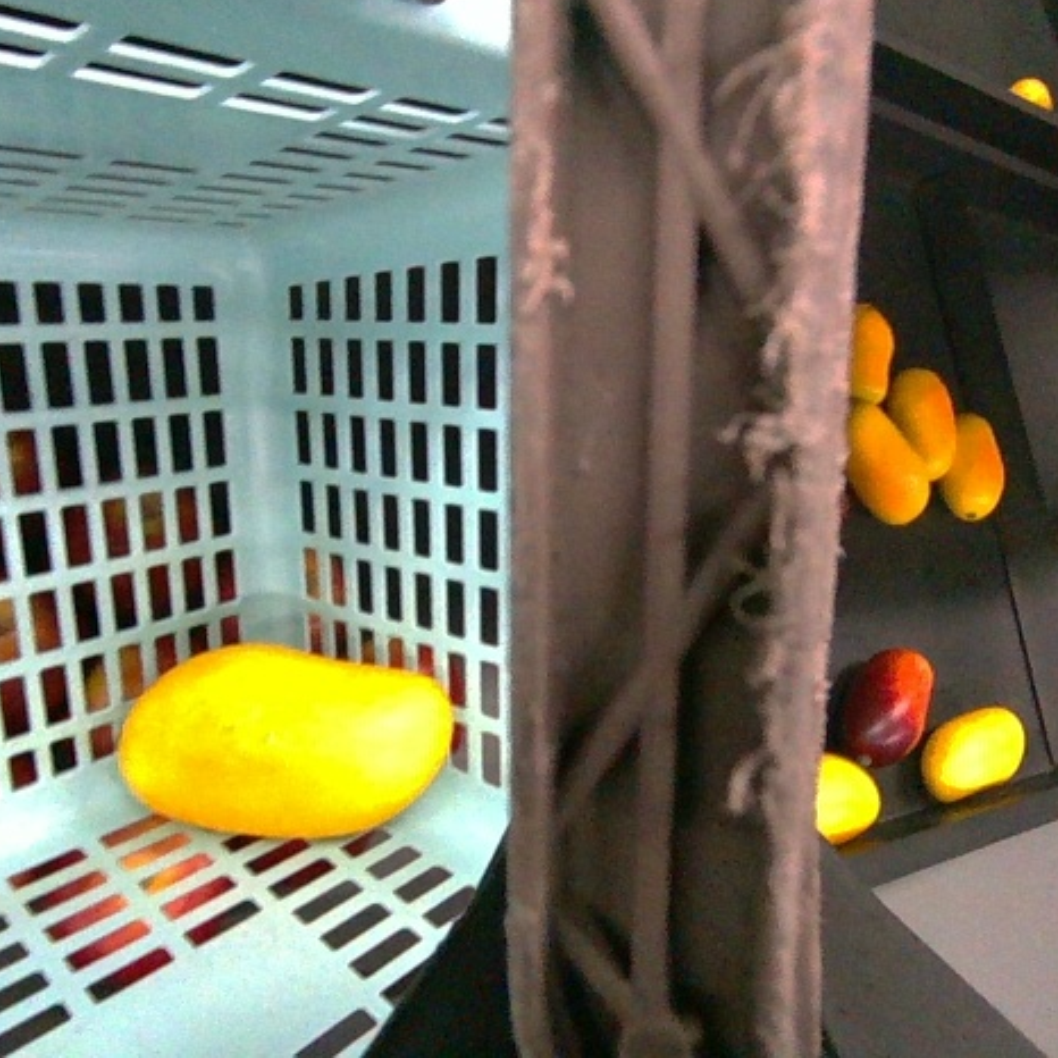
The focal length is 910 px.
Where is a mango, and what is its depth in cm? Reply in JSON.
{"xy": [284, 743], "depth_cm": 29.1}
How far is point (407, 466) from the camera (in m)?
0.310
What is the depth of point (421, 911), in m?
0.268
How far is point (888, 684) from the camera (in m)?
0.661
